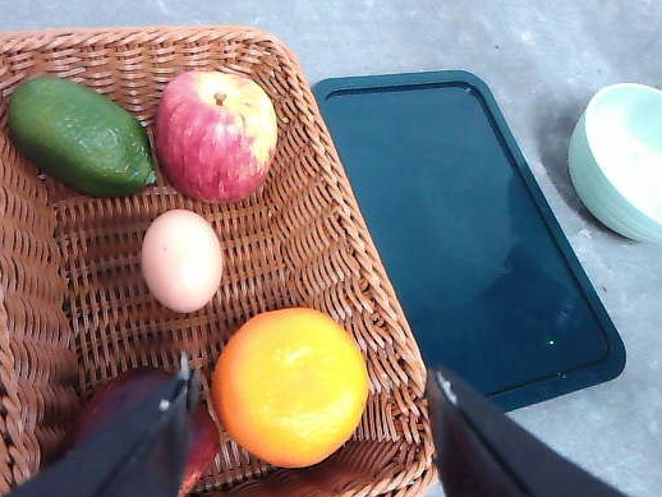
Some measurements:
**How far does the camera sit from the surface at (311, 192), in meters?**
0.351m

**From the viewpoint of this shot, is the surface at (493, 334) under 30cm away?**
no

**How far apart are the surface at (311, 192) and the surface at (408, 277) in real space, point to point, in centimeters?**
9.5cm

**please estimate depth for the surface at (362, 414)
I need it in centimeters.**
31.3cm

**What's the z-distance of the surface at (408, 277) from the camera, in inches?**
15.6in

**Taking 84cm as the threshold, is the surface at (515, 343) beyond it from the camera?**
no

